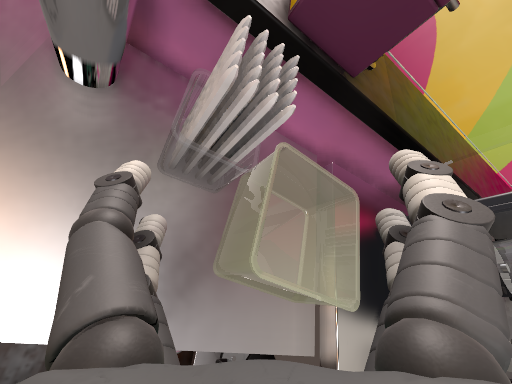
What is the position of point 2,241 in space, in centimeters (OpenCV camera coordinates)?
(-25.6, 5.0, 23.0)

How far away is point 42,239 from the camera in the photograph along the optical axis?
247 mm

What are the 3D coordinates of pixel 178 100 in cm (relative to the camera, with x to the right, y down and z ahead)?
(-13.6, -16.1, 40.1)

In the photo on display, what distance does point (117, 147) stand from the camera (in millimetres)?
320

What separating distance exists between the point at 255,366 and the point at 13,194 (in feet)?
1.103

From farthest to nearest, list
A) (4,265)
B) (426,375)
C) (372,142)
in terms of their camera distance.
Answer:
(372,142) → (4,265) → (426,375)

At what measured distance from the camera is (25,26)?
304 millimetres

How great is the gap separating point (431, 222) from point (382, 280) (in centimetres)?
52.0

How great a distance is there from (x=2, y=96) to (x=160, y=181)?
196 millimetres

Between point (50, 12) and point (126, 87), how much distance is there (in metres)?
0.125

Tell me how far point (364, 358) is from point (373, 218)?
0.962 feet

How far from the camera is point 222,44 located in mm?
364

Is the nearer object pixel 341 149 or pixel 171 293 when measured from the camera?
pixel 171 293

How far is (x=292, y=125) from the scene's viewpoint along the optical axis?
0.500 meters

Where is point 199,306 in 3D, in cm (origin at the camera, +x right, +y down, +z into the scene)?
(-7.8, 15.7, 31.2)

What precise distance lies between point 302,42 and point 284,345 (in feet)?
1.500

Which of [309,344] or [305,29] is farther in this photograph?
[309,344]

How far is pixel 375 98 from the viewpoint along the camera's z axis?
40.4 centimetres

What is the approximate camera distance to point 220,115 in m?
0.264

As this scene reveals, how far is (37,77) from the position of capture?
11.54 inches

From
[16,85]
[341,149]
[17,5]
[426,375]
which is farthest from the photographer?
[341,149]

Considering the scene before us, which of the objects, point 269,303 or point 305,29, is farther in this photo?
point 269,303

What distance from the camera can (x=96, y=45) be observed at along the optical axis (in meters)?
0.263
